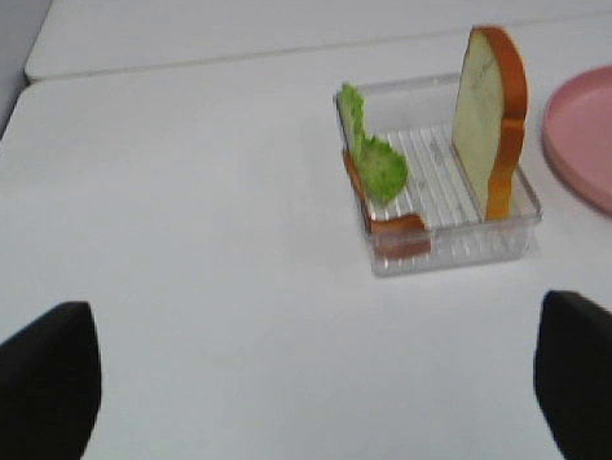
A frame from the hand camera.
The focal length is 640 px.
Between point (551, 40) and point (481, 235), the object deeper in the scene is point (551, 40).
distance from point (0, 201) to point (162, 277) is roughly 0.192m
The scene depth at point (60, 447) is 0.108m.
